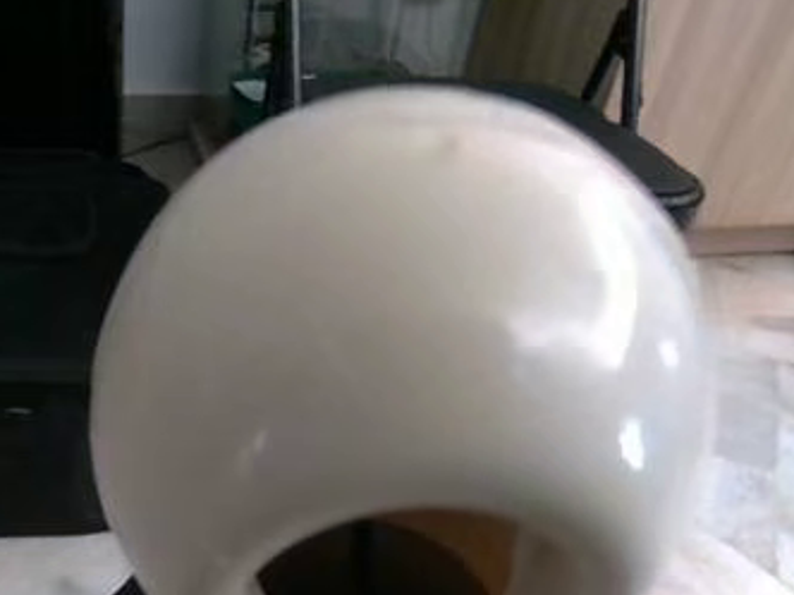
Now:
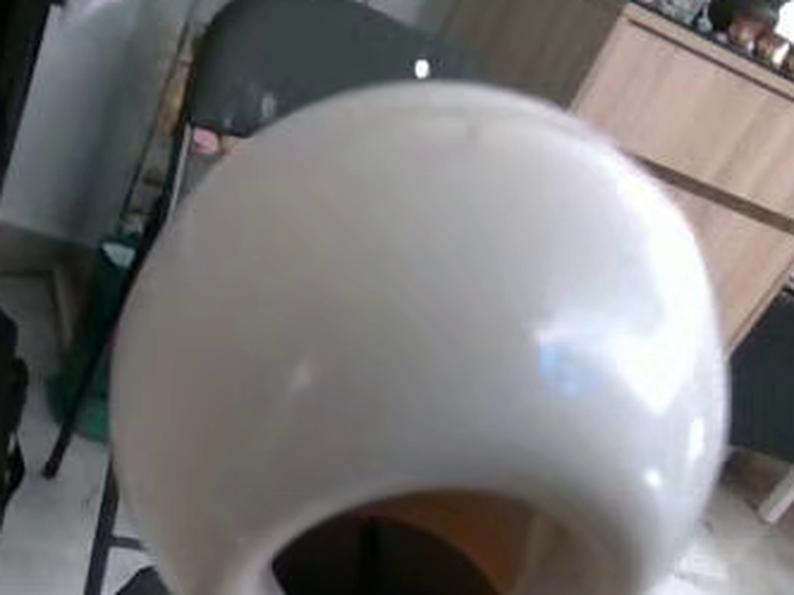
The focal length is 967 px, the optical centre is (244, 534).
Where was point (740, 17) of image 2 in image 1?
out of view
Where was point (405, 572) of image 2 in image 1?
on the gripper
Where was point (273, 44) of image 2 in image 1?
out of view
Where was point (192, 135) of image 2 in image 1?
out of view
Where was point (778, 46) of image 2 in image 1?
out of view
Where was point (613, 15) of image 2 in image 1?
out of view
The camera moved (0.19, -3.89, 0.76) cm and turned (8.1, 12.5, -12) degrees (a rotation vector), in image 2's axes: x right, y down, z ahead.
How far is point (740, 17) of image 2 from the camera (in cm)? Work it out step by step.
Same point in image 1: out of view, so can't triangulate
Depth by eye: about 139.2 cm
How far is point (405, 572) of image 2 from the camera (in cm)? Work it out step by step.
Same point in image 1: it moves with the camera, so can't triangulate
Depth by eye: about 6.5 cm
